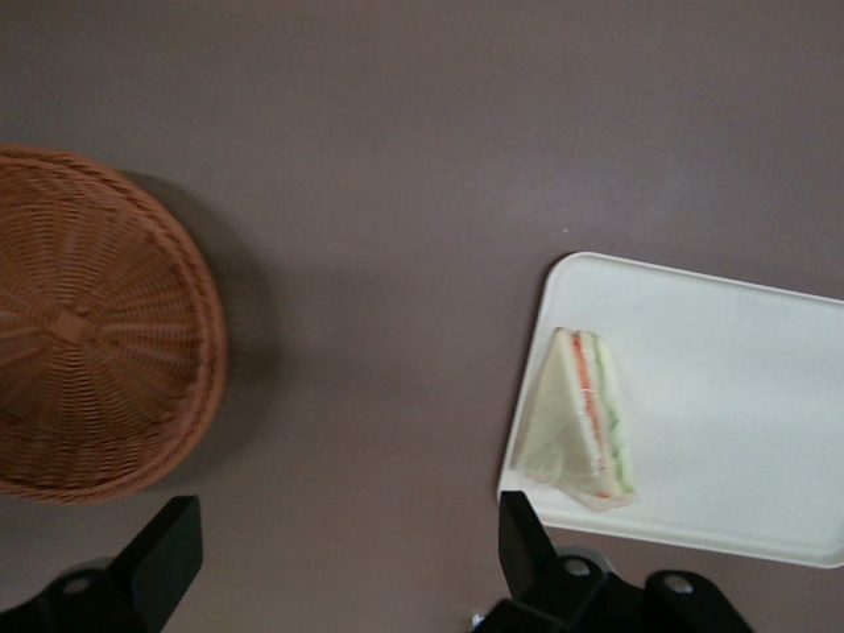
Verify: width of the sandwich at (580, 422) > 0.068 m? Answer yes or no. yes
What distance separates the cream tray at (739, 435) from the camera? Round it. approximately 49 cm
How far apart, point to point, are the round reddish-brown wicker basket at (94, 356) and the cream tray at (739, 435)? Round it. approximately 60 cm
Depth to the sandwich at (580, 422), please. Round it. approximately 47 cm
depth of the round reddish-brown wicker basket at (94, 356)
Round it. approximately 45 cm
